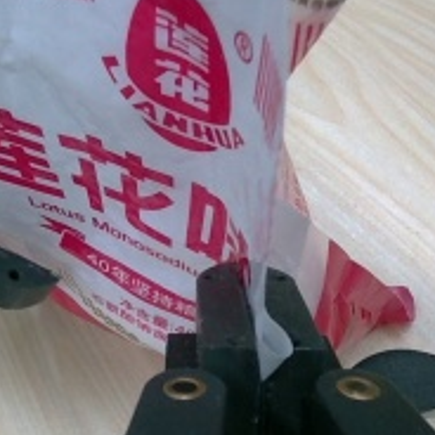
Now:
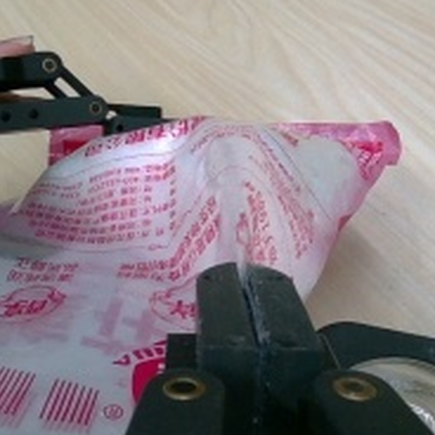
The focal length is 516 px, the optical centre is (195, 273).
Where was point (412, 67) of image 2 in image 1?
out of view
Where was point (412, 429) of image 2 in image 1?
on the gripper
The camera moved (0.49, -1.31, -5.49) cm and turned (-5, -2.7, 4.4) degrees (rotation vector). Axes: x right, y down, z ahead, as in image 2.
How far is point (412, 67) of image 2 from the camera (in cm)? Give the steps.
Match in image 1: out of view, so can't triangulate
Depth by eye ≈ 28.8 cm
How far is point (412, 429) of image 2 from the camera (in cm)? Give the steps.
Match in image 1: it moves with the camera, so can't triangulate
Depth by eye ≈ 6.3 cm
